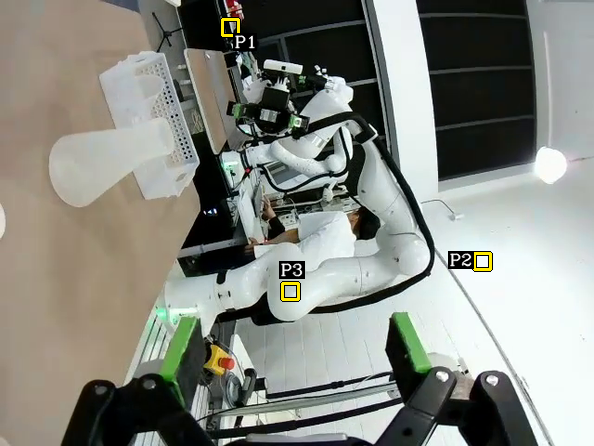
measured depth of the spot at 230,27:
11 feet
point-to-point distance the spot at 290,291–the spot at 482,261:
12 feet
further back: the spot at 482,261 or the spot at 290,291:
the spot at 482,261
